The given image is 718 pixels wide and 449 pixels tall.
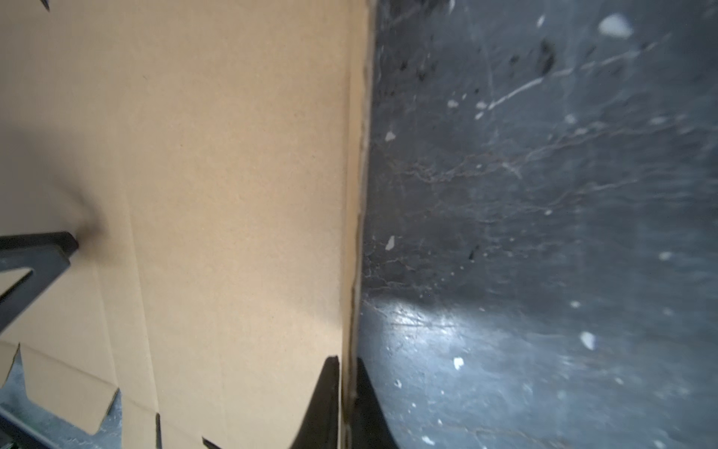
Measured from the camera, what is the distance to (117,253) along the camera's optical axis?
164 mm

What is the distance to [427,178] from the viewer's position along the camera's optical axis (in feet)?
0.356

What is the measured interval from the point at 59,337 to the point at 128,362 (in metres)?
0.089

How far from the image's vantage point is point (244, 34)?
0.109m

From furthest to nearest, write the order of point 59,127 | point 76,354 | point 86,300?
point 76,354, point 86,300, point 59,127

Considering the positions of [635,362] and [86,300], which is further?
[86,300]

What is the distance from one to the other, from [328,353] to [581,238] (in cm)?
12.0

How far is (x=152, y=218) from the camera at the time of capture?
0.147 m

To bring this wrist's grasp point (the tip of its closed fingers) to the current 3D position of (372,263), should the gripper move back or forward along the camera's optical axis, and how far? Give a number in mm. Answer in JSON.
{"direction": "forward", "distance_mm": 29}

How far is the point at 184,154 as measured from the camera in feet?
0.428

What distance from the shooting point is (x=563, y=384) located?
10.6 centimetres

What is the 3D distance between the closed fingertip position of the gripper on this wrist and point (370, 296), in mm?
39

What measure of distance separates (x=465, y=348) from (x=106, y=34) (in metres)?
0.235

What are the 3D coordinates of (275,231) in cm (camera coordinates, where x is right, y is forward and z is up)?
(-3.4, 12.6, -0.3)

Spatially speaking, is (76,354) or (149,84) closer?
(149,84)

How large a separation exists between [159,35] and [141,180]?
0.232 ft

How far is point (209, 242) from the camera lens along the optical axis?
13.7 centimetres

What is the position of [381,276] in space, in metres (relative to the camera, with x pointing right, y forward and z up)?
(0.018, 0.123, -0.023)

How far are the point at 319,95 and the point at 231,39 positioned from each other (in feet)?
0.149

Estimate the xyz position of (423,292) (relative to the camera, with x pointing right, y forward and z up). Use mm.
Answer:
(37, 118, -29)

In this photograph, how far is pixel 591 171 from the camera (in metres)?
0.091

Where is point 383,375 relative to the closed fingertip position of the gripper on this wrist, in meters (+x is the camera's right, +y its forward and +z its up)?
(0.022, 0.038, -0.023)

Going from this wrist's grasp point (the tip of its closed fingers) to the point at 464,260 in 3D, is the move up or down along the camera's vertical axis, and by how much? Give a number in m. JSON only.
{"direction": "up", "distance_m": 0.036}

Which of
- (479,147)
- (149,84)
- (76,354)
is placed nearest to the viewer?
(479,147)

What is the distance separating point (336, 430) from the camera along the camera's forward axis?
6.3 centimetres

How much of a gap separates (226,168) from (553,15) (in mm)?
142

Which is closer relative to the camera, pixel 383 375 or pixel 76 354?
pixel 383 375
